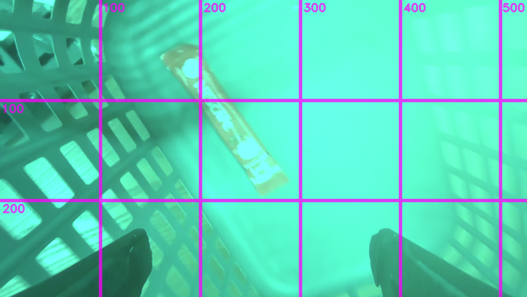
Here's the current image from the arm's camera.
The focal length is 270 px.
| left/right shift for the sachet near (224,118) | left: 0.035 meters |
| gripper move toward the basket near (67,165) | left: 0.108 meters, then up: 0.000 meters, then forward: 0.055 meters |
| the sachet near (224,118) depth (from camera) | 0.239 meters |
